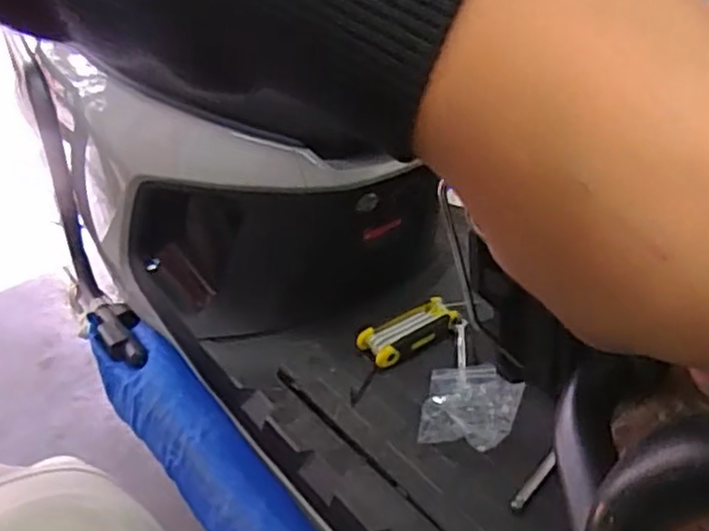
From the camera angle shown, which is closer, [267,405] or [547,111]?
[547,111]

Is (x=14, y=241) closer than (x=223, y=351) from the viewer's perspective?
No

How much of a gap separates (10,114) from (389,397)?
1.512m

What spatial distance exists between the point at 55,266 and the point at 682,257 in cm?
224.6

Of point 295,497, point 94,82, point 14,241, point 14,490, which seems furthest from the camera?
point 14,241

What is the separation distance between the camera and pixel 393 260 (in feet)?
2.485

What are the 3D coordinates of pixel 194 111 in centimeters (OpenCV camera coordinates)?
(-15.2, -14.6, 67.1)

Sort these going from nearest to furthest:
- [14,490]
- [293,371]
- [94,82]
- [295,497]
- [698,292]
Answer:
[698,292] → [14,490] → [295,497] → [293,371] → [94,82]

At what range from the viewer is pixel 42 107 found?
78.7 cm

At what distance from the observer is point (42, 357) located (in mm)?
1472

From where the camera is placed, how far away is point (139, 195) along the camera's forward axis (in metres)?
0.723

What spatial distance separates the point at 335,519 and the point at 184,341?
279 millimetres

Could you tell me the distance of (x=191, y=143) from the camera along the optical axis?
700mm

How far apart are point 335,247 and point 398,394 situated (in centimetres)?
17.0

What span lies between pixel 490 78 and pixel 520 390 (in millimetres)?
520

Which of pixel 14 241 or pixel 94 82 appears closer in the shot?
pixel 94 82

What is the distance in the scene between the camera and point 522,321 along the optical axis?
0.291 meters

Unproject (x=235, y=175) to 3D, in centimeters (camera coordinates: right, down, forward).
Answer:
(-11.7, -8.9, 69.6)

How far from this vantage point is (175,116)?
0.691 meters

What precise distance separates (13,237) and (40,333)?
0.653m

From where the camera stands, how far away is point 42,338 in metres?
1.521

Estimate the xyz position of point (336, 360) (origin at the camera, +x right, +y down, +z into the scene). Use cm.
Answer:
(-1.8, 9.9, 73.8)

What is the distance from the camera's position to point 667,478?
0.151m
